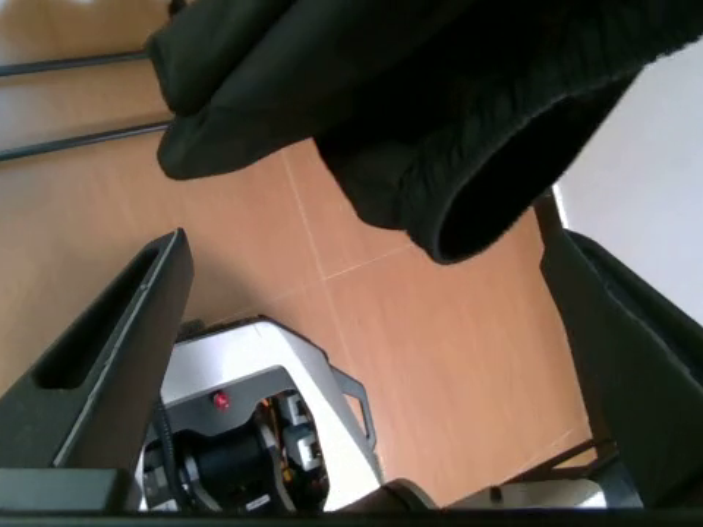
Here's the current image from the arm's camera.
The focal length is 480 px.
(1) How far apart, point to point, are the spot at (8, 28) and the spot at (588, 412) (centimeters)? Reply in plain English.
Solution: 204.4 centimeters or so.
(2) How far off is the spot at (113, 88) from the spot at (529, 246) (centimeters)? Reply in plain English.
Solution: Close to 133.5 centimeters.
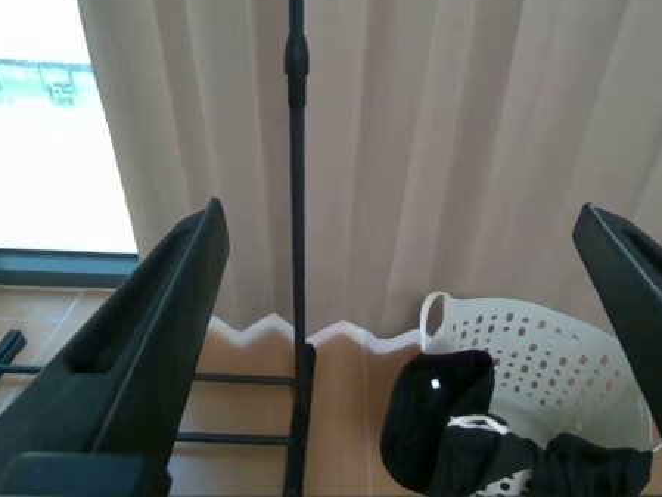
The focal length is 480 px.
(3) How far apart, point to point, are the spot at (388, 288) and the spot at (322, 282) (centimeters)? Reply in plain English.
Solution: 17.0 centimeters or so.
(4) How far off is the spot at (221, 92) from the spot at (70, 6) (centimeters)? Reply in plain English.
Solution: Close to 46.2 centimeters.
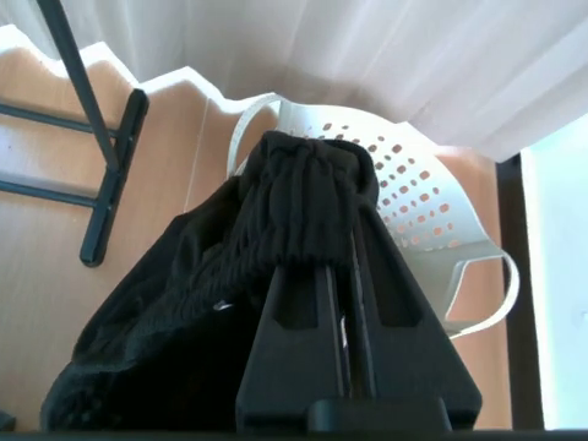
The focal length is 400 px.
(5) How far apart, point to point, are the spot at (53, 244) and the spot at (141, 30) (centimeters)? Reply in plain English.
Solution: 45.8 centimeters or so.
(6) How far off is the spot at (17, 206) from the spot at (159, 112) (centimeters)? Reply in plain English.
Solution: Close to 35.7 centimeters.
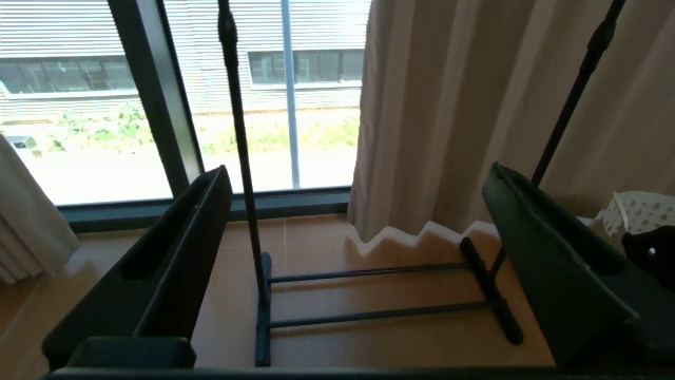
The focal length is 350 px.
(7) How far apart, point to point, are the spot at (156, 176) and the spot at (641, 86) (centimeters)? Reply in plain English.
Solution: 167.8 centimeters or so.
(8) How far off is the spot at (593, 151) from the spot at (56, 101) (centimeters)? Reply in plain English.
Solution: Close to 179.7 centimeters.
